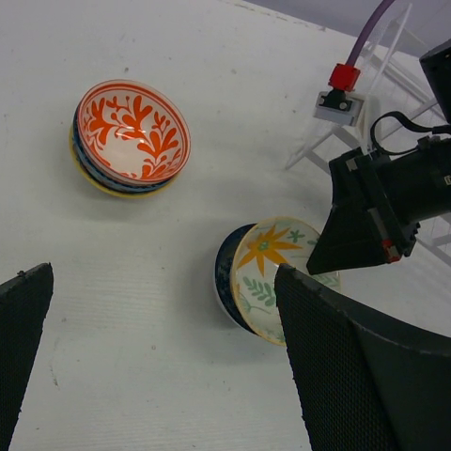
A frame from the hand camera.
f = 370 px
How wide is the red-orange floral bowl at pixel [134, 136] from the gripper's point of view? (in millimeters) 117
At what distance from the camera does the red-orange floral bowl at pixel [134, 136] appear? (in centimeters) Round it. 40
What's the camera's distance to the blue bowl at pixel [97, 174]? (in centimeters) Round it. 35
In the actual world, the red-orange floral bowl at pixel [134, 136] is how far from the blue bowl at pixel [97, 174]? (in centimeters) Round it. 8
